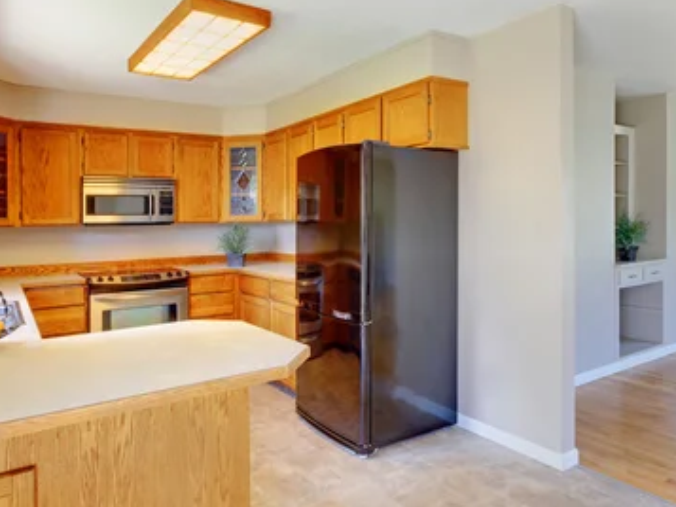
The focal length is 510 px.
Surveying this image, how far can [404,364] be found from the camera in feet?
10.4

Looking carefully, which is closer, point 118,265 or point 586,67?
point 586,67

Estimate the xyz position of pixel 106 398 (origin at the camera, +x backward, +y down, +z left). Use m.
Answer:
(-1.42, 0.39, 0.63)

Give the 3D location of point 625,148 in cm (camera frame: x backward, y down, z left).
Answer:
(-507, -106, -287)

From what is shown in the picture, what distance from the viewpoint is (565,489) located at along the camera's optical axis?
8.77 ft

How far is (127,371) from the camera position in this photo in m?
1.63

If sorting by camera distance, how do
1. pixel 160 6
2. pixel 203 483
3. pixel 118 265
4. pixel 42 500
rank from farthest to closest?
pixel 118 265 > pixel 160 6 > pixel 203 483 > pixel 42 500

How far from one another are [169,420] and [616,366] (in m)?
4.12

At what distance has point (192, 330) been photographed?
2.19 metres

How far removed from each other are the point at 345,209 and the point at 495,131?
1028 mm

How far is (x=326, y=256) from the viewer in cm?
329

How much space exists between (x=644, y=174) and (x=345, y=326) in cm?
384

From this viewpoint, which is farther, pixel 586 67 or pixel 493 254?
pixel 586 67

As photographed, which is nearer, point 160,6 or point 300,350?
point 300,350

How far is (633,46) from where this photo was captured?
139 inches

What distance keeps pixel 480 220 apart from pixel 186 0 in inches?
82.4

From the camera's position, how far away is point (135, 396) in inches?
56.8

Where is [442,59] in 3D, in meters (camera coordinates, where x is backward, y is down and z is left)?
(-3.11, -1.20, -0.64)

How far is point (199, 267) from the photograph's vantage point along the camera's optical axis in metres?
5.12

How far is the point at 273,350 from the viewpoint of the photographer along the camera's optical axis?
6.13 ft

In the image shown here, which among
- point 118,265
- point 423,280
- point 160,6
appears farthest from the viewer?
point 118,265

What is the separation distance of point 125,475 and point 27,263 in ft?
12.0

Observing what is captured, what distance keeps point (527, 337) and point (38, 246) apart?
4.11m
